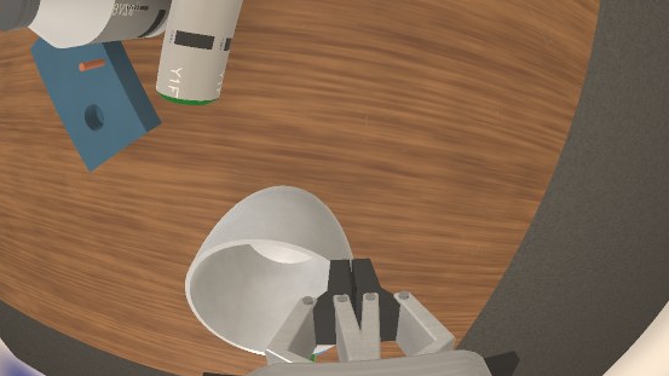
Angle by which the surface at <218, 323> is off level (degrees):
89
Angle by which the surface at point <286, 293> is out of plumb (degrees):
13
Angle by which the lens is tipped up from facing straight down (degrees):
27
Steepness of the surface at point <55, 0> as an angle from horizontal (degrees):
60
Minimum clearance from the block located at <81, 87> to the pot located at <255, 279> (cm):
10.1
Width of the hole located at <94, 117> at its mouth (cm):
2.7
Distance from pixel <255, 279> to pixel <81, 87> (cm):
25.9
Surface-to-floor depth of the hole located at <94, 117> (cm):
1.9
